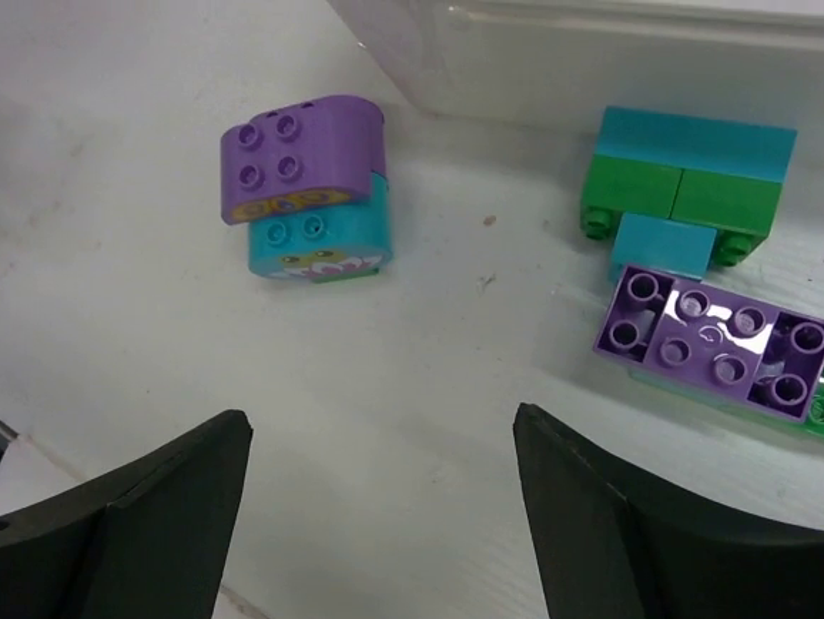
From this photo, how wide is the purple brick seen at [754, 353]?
31 mm
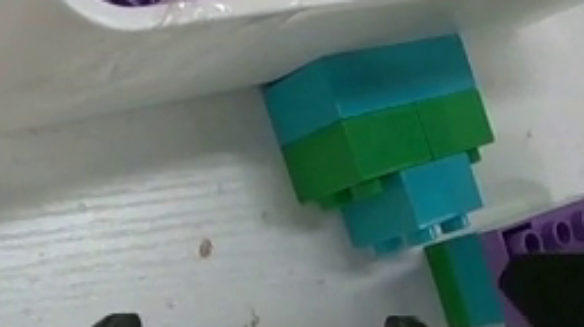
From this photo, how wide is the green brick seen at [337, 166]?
21 mm
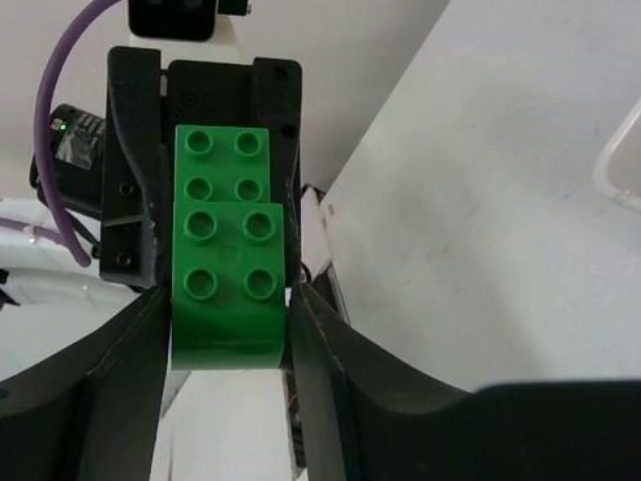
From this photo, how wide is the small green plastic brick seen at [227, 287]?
31 mm
